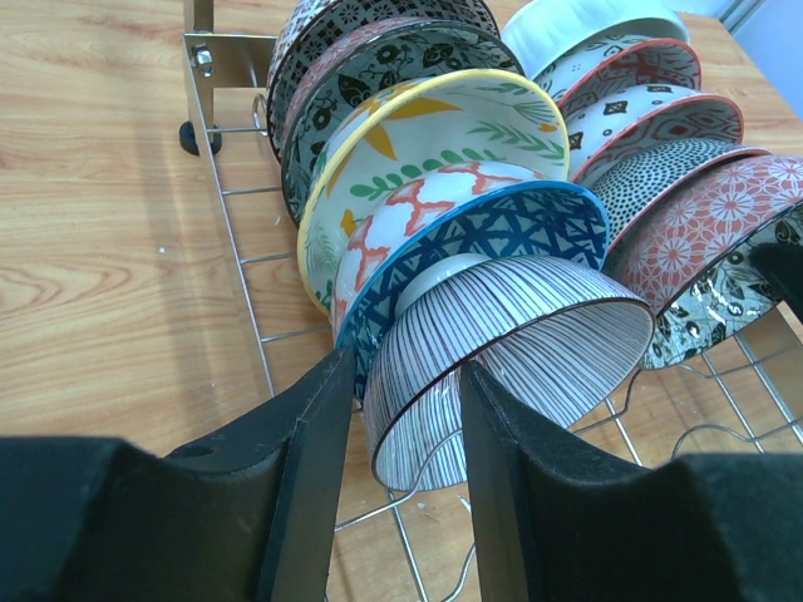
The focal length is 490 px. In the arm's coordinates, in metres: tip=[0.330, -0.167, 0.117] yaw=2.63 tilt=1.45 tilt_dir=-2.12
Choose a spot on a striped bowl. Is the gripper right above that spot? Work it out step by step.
Striped bowl: pixel (558, 331)
Where the gripper would land: (406, 366)
Gap right in the image ~ 0.068 m
Gap up in the image ~ 0.034 m
Image right, in the arm's axes = (cos(yaw), sin(yaw)) = (cos(2.63), sin(2.63)) = (-0.872, 0.490)
Image up, in the arm's axes = (-sin(yaw), cos(yaw)) = (-0.490, -0.872)
Move = gap right * image right + gap up * image up = 0.068 * (-0.872, 0.490) + 0.034 * (-0.490, -0.872) = (-0.076, 0.004) m
Target = tip + move = (0.330, -0.167) + (-0.076, 0.004) = (0.254, -0.163) m
Length of the move = sqrt((-0.076)**2 + 0.004**2) = 0.076 m
Lined up (within 0.02 m)? 0.076 >= 0.02, so no
